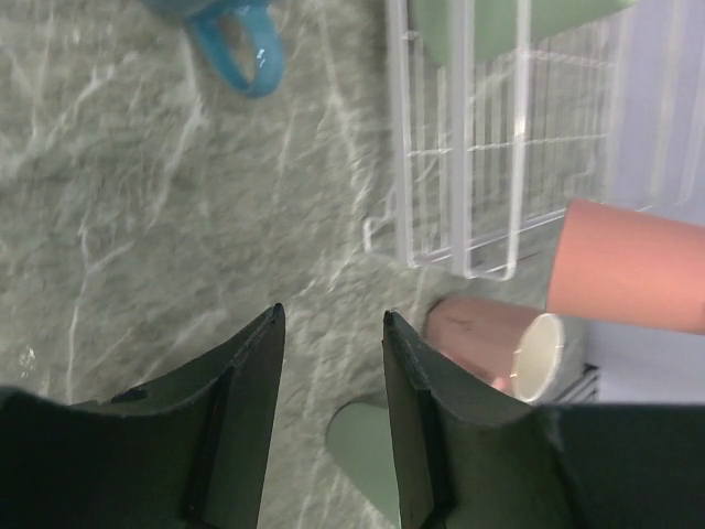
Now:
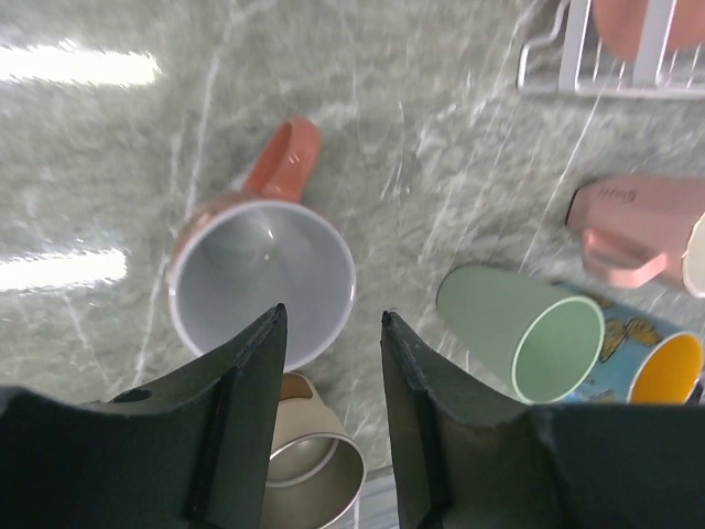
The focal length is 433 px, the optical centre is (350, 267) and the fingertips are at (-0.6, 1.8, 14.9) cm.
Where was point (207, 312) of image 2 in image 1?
out of view
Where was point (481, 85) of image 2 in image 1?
[334, 257]
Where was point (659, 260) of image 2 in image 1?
[497, 382]
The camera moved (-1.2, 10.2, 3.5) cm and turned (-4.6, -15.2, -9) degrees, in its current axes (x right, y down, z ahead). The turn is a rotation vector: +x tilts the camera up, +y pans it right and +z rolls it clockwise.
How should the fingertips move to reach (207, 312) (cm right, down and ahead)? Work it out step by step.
In image 1: out of view, so can't triangulate
Estimated depth ~ 19.5 cm
Right of the camera = (x - centre x) * depth / focal length = (207 - 350) * 19.5 / 433 = -6.4 cm
Down from the camera = (y - centre y) * depth / focal length = (312 - 267) * 19.5 / 433 = 2.0 cm
From the fingertips = (right, down, depth) - fingertips = (-6.4, 2.0, 19.5) - (-0.6, 1.8, 14.9) = (-5.8, 0.2, 4.6) cm
If I closed now, would that point be between the fingertips? no
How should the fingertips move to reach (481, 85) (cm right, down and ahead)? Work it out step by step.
In image 1: (334, 257)
Lens distortion: small
Corrected for the turn = (334, 257) rotated by (4.6, 15.2, 9) degrees = (455, 228)
Parallax in y = 228 - 85 = 143 px
Pixels from centre = 228 - 267 = -39 px
Depth = (focal length * move down - pixels from centre * move ahead) / parallax = (433 * 10.2 - (-39) * 3.5) / 143 = (4416.6 - (-136.5)) / 143 = 4553.1 / 143 = 31.8 cm
Right of the camera = (x - centre x) * depth / focal length = (481 - 350) * 31.8 / 433 = 9.6 cm
Down from the camera = (y - centre y) * depth / focal length = (85 - 267) * 31.8 / 433 = -13.4 cm
From the fingertips = (right, down, depth) - fingertips = (9.6, -13.4, 31.8) - (-0.6, 1.8, 14.9) = (10.2, -15.2, 16.9) cm
If I closed now, would that point be between the fingertips? no
